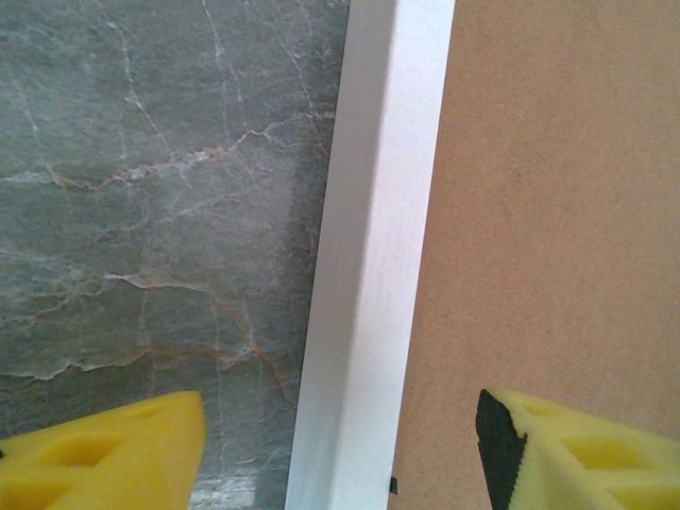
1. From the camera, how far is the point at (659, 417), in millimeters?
242 mm
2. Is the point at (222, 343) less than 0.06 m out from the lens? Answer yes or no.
No
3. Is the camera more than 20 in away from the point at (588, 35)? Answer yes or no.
No
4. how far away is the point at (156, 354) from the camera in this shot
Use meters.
0.104 m
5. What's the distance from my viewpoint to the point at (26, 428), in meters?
0.092 m
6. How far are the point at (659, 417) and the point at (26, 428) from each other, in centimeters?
30.4 cm
